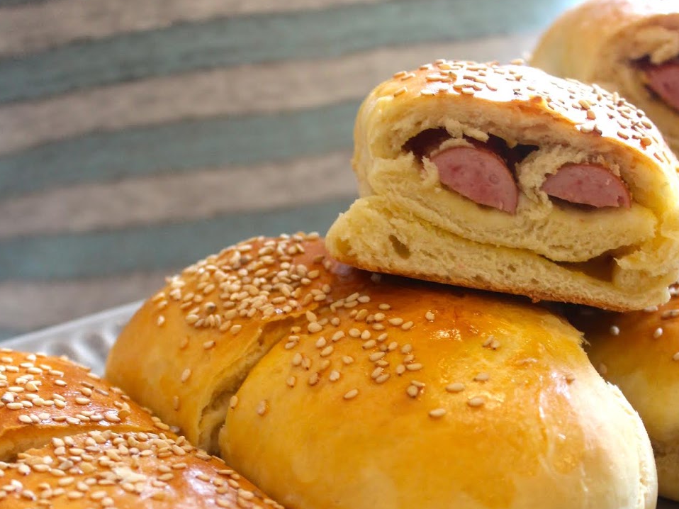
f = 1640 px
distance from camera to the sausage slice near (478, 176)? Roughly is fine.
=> ~39 centimeters
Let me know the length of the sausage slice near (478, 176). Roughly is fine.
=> ~2 centimeters
